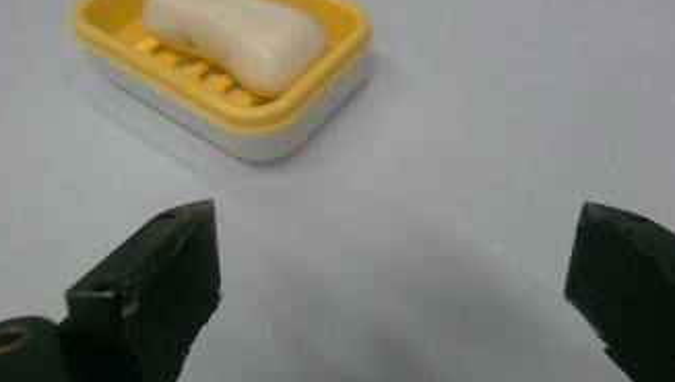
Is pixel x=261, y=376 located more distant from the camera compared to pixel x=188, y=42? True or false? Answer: false
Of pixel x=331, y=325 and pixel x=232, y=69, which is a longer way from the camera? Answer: pixel x=232, y=69
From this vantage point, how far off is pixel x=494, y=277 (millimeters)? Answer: 179 millimeters
